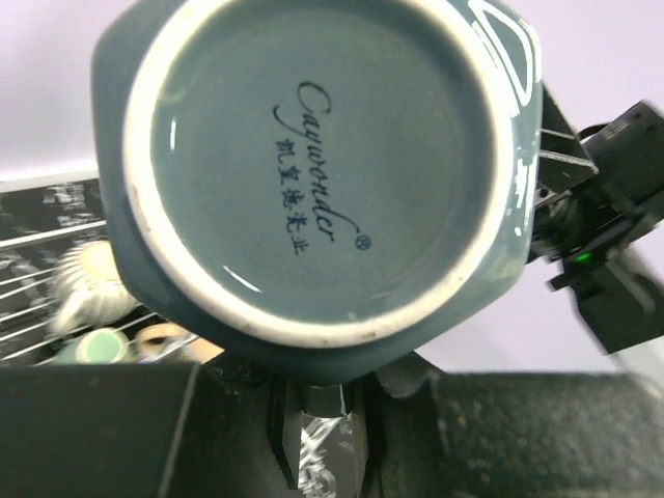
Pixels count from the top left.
Distance of the point at (x=363, y=100) from the lens? (in centimeters)
Maybe 6.7 cm.
Distance of the point at (x=322, y=51) from the lens? (in centimeters)
Maybe 6.6 cm.
Distance of the point at (x=488, y=245) from the lens? (in centimeters)
Maybe 6.9 cm.
Distance of the point at (x=329, y=228) from the lens? (in centimeters)
Maybe 7.0 cm.
Distance of the point at (x=407, y=230) from the lens? (in centimeters)
Maybe 7.1 cm.
Distance of the point at (x=346, y=167) from the lens? (in centimeters)
Maybe 6.9 cm.
